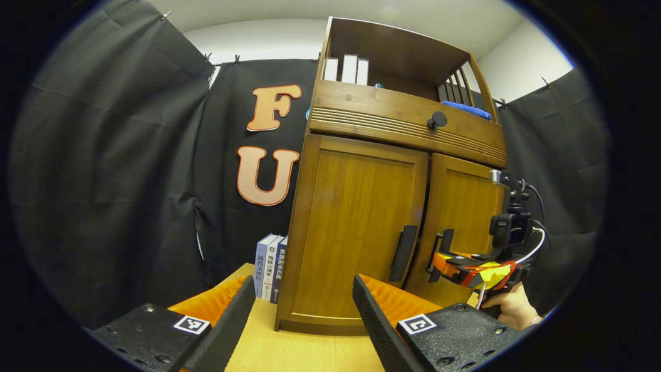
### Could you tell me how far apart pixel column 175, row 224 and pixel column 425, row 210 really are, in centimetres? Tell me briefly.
Best guess: 96 cm.

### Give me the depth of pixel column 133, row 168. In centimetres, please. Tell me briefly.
Around 45 cm.

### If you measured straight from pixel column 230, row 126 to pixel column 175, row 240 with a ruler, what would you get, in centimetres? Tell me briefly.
It's about 71 cm.

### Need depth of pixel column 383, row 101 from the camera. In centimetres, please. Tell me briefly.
Somewhere near 40 cm.

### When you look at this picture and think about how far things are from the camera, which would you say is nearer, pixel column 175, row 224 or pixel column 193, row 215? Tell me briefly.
Pixel column 175, row 224 is closer to the camera.

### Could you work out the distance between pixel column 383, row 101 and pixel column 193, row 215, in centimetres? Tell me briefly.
Somewhere around 95 cm.

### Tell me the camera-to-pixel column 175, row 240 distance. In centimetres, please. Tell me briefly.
About 68 cm.

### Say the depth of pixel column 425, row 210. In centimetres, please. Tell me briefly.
42 cm, roughly.

